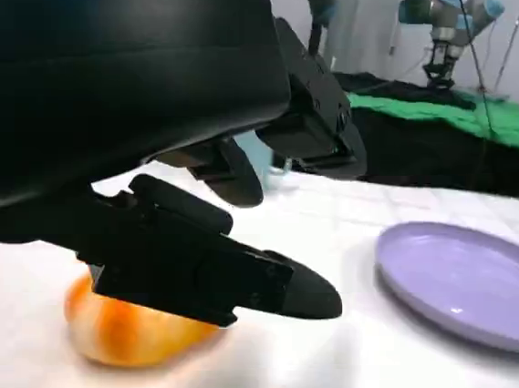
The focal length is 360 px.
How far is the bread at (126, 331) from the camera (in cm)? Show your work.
Real size ≈ 7.9 cm
Endpoints: (65, 305), (180, 355)
Size in pixels = √((180 − 65)² + (355 − 305)²) = 125 px
Distance from the camera = focal length × real size ÷ size in pixels = 360 × 7.9 ÷ 125 = 22.8 cm
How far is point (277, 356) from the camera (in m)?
0.243
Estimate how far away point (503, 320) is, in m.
0.314
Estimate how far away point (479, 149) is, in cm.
84.6
